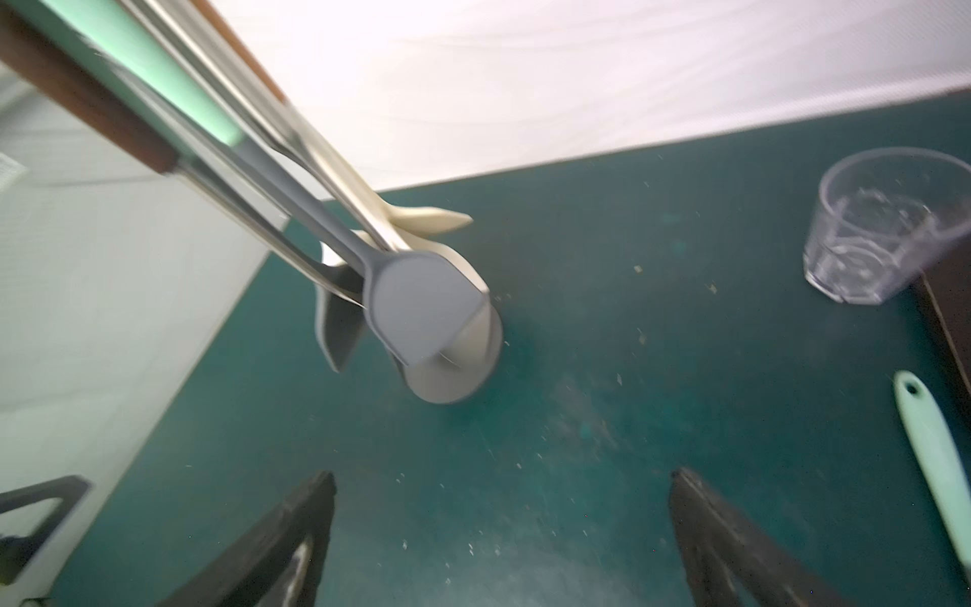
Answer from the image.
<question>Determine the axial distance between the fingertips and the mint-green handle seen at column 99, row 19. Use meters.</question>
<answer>0.116 meters</answer>
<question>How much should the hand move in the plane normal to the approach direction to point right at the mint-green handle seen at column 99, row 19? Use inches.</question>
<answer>left by 6.8 inches, then up by 4.8 inches</answer>
